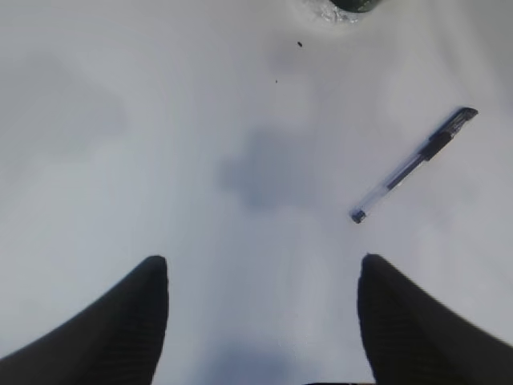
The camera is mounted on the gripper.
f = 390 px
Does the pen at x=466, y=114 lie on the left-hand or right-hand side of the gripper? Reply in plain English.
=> To bring the tool in line with the pen at x=466, y=114, nudge it right.
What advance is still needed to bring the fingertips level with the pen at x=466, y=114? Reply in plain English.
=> Along the tool axis, the pen at x=466, y=114 sits beyond the tool tip by 246 mm.
